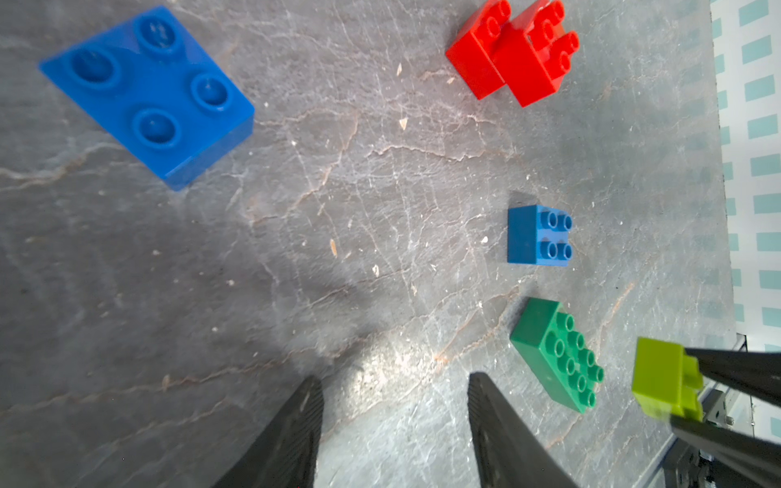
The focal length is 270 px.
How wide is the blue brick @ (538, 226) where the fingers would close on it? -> ~3.6cm.
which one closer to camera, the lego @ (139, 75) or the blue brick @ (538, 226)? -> The lego.
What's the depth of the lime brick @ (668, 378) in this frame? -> ~15.0cm.
